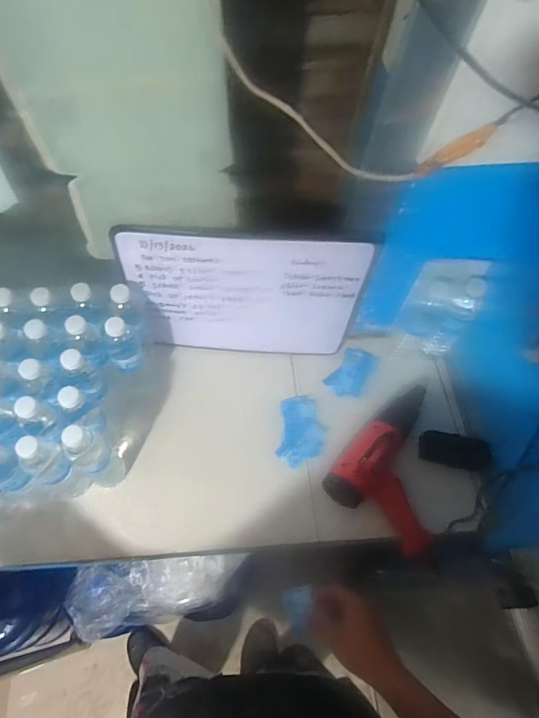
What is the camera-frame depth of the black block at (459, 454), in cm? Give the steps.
Edges: (418, 443), (492, 459)
Actual span across the line of sight ≈ 13.8 cm
Apparent span = sqrt((492 - 418)^2 + (459 - 443)^2) = 76 px
Focal length ≈ 440 px
Distance = focal length * actual span / apparent span = 440 * 13.8 / 76 = 79.9 cm
